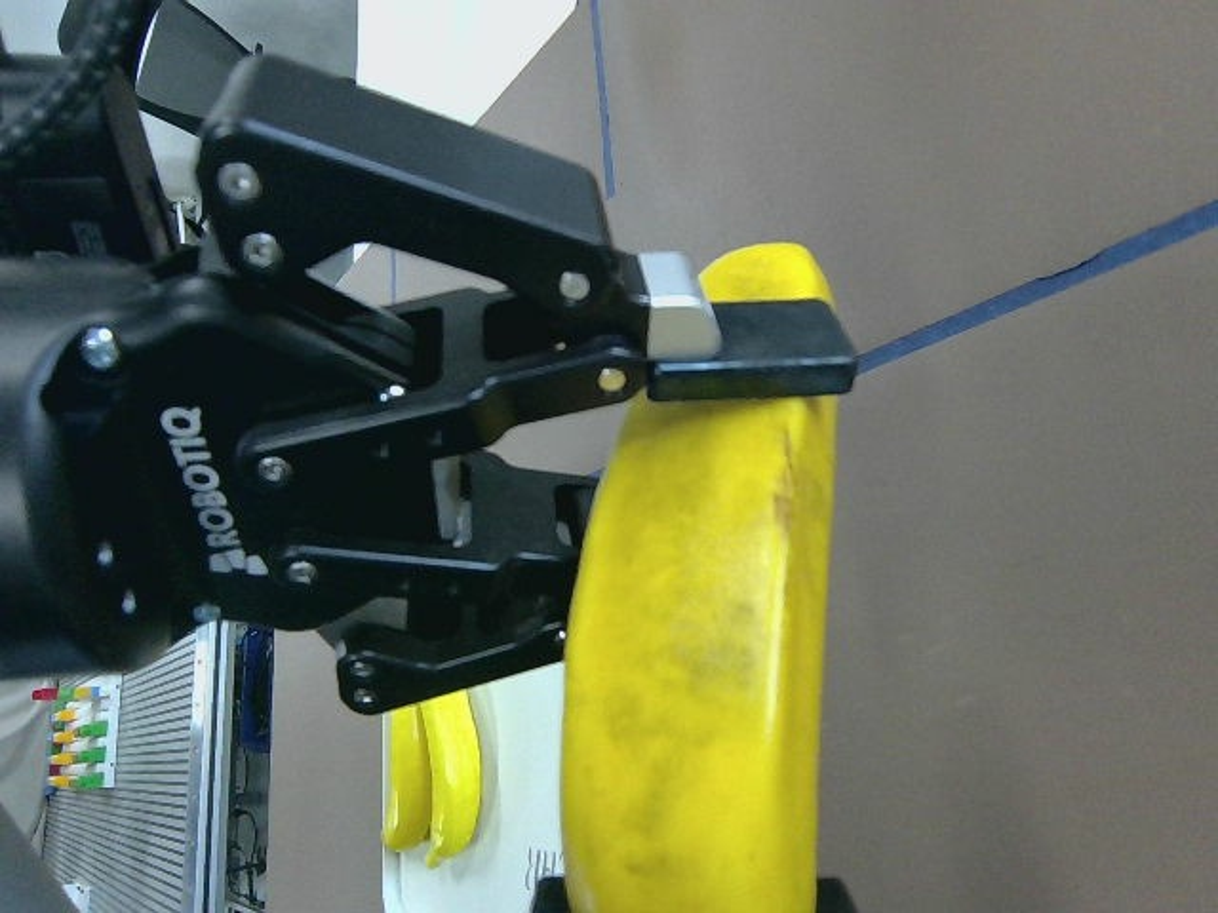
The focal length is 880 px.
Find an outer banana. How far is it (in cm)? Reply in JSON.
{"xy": [691, 740], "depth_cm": 11.8}
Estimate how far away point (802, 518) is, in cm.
13.5
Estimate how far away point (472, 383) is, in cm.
14.3
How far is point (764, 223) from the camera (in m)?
0.52
